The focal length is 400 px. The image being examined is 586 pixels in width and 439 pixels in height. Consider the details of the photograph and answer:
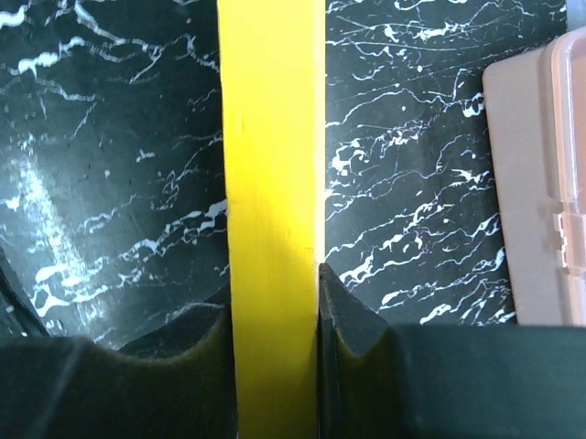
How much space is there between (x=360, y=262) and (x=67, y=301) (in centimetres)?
30.0

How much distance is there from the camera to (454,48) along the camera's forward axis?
0.460 metres

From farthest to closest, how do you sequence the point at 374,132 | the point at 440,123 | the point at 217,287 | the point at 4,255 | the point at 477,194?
1. the point at 477,194
2. the point at 440,123
3. the point at 374,132
4. the point at 217,287
5. the point at 4,255

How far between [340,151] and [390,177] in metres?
0.074

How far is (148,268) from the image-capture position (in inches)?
14.74

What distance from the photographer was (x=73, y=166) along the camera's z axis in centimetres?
33.7

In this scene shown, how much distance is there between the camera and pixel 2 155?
318mm

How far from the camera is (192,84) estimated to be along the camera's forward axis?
1.184 ft

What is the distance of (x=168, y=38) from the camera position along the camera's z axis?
0.347m

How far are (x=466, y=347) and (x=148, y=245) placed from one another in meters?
0.370

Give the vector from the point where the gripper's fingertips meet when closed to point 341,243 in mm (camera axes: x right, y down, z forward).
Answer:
(59, 8, 300)

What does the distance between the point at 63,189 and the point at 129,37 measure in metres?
0.140

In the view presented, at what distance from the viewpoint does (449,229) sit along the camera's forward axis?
1.659ft

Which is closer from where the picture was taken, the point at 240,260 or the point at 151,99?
the point at 240,260

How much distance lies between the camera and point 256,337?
4.27 inches

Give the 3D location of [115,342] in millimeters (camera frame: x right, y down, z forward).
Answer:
(-166, 116, 374)

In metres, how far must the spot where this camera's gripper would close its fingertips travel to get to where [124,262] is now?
0.264

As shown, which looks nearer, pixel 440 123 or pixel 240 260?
pixel 240 260

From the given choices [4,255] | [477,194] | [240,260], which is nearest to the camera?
[240,260]

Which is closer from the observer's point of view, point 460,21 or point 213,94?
point 213,94

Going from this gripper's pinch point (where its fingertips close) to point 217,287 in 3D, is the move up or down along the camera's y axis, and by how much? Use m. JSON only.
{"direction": "down", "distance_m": 0.050}

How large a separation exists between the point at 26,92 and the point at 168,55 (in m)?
0.115

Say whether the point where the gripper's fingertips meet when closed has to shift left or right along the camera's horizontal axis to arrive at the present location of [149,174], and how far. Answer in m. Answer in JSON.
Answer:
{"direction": "left", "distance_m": 0.125}

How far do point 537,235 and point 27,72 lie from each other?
1.806 feet

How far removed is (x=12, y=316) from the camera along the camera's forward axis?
0.342m

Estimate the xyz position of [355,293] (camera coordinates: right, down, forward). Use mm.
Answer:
(75, 87, 468)

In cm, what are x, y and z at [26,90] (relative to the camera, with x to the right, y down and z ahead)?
(-20.9, -10.2, 31.6)
